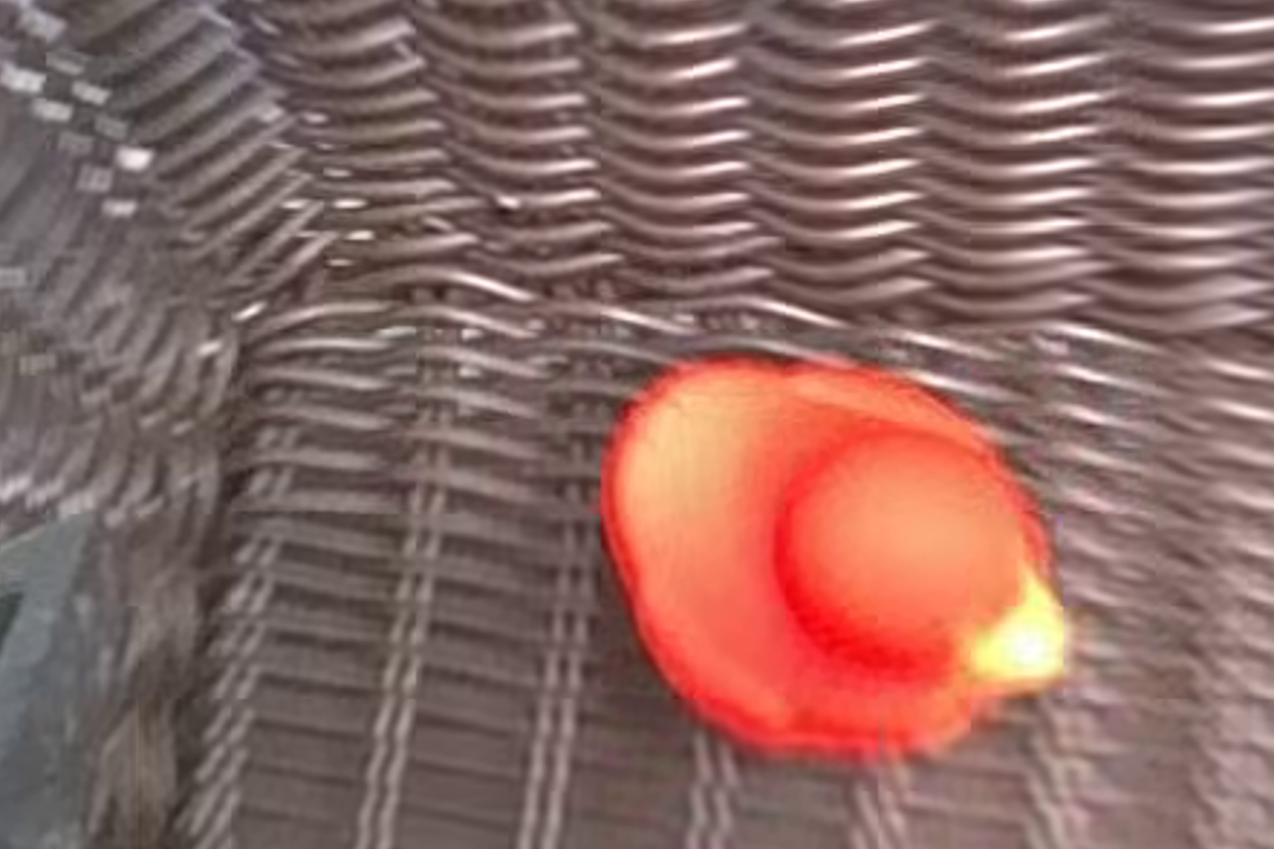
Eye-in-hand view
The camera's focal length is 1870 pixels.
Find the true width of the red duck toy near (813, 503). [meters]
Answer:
~0.049 meters
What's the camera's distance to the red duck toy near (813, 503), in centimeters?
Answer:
~20.3 centimeters
